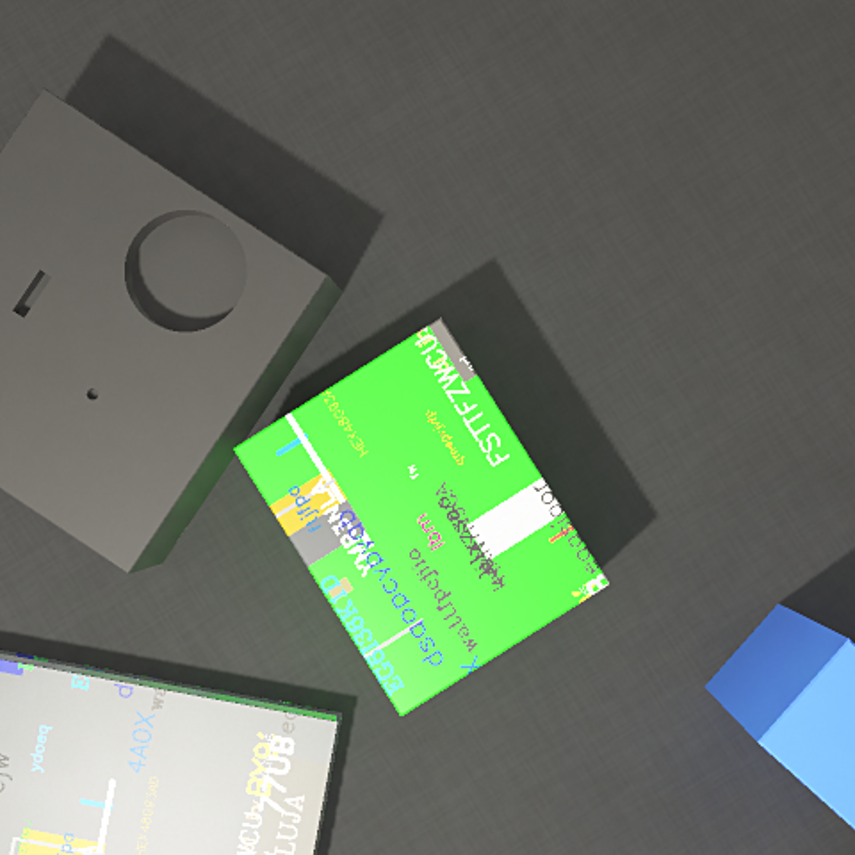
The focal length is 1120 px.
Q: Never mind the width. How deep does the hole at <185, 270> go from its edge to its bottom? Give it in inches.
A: 0.4
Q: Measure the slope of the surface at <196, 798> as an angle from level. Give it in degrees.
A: 0
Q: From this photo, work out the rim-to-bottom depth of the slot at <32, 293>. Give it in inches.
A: 0.2
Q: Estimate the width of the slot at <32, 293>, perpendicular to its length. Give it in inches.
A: 0.2
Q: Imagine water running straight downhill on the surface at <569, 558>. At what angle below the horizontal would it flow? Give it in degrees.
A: 0
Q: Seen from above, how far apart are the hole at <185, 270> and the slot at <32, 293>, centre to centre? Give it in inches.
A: 2.4
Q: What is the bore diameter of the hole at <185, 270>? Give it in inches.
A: 1.9
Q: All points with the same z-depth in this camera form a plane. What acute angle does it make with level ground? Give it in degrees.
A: 3
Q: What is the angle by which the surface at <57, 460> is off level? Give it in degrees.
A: 0
